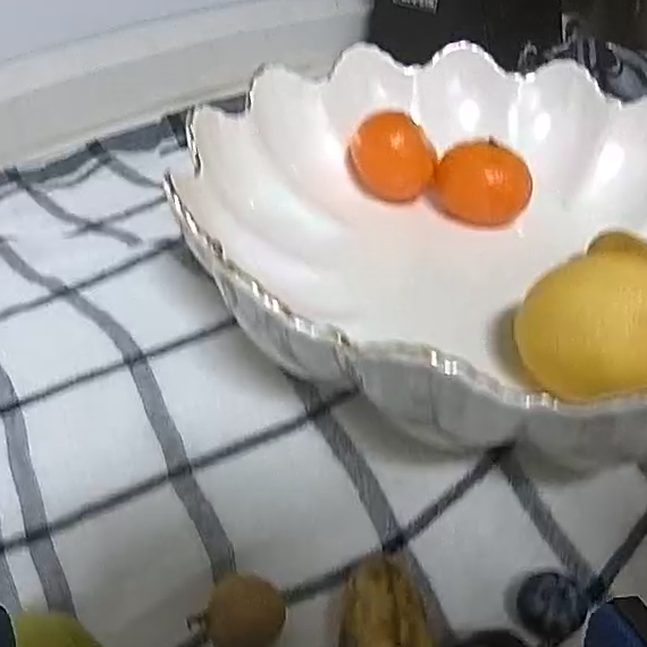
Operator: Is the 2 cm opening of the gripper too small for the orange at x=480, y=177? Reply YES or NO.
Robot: YES
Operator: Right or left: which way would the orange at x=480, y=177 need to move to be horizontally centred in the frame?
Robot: left
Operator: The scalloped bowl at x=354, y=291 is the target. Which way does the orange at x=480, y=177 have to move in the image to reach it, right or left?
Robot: left
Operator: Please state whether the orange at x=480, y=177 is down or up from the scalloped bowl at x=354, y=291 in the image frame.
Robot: up
